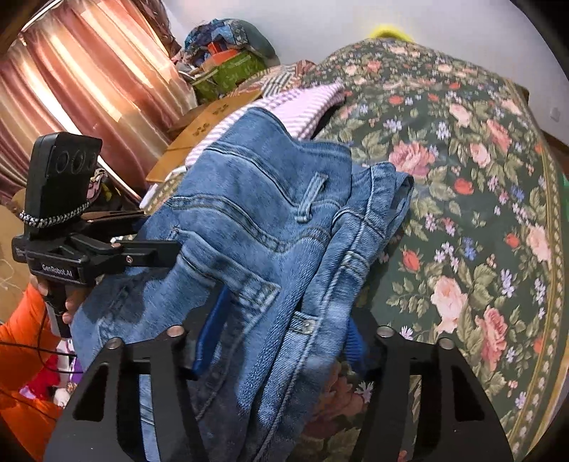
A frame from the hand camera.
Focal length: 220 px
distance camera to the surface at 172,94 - 134.1 centimetres
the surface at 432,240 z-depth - 17.1 centimetres
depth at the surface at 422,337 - 12.1 centimetres
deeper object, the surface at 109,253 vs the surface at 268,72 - The surface at 268,72
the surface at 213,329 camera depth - 8.3 centimetres
